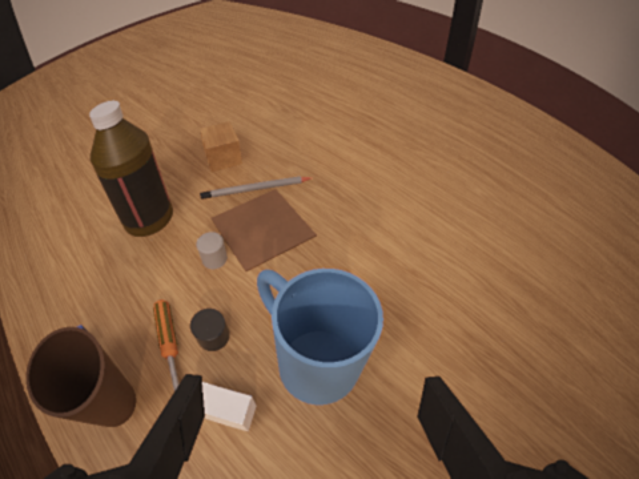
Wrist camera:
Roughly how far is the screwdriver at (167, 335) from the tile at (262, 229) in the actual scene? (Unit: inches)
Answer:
Approximately 6.0 in
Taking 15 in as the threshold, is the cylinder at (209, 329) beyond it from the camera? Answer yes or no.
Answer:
No
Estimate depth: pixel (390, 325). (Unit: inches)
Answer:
Approximately 12.4 in
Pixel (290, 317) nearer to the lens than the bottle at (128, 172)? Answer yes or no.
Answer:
Yes
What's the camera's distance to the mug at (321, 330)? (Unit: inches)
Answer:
Approximately 11.9 in
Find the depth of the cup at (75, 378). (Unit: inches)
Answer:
Approximately 9.1 in
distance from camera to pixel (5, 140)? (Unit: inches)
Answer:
Approximately 19.9 in
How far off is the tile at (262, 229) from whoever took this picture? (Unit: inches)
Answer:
Approximately 14.8 in
